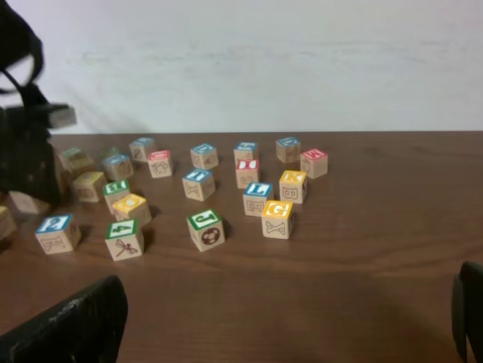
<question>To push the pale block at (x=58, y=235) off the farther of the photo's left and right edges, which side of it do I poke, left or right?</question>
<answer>left</answer>
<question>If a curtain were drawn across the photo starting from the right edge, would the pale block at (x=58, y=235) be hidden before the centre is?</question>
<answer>no</answer>
